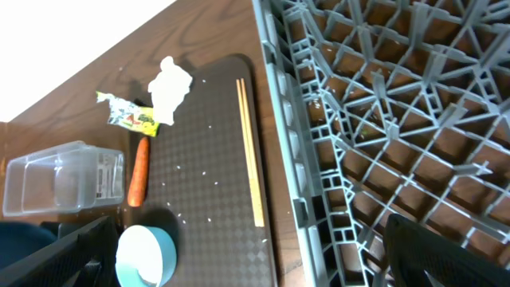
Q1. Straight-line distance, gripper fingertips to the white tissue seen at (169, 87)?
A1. 45 cm

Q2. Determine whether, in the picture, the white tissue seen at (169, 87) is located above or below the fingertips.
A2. above

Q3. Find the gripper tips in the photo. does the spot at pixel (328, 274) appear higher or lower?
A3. lower

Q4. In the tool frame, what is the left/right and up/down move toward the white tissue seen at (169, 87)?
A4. left: 16 cm; down: 4 cm

